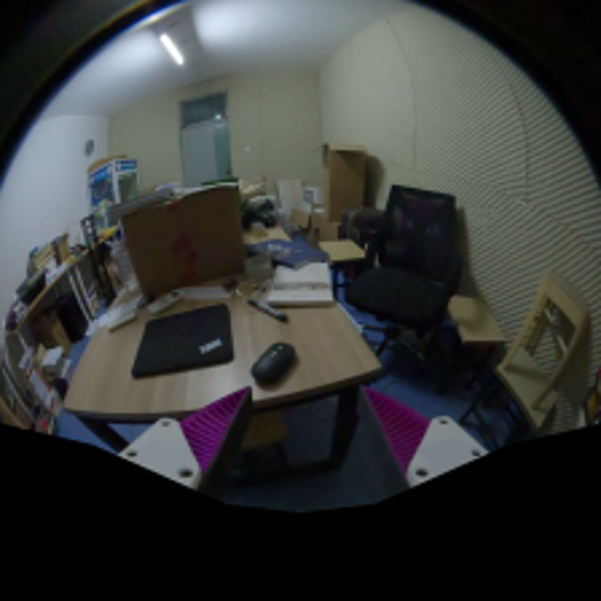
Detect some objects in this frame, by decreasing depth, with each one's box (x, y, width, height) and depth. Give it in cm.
1. tall cardboard box: [322, 145, 43, 78], 196.7 cm
2. wooden stool: [319, 239, 46, 59], 173.9 cm
3. black office chair: [346, 185, 115, 175], 131.1 cm
4. wooden stool: [448, 295, 59, 91], 87.2 cm
5. tall cardboard box: [121, 185, 123, 110], 69.3 cm
6. open book: [266, 263, 67, 43], 67.5 cm
7. black laptop: [131, 303, 102, 75], 51.0 cm
8. black computer mouse: [250, 343, 45, 41], 41.7 cm

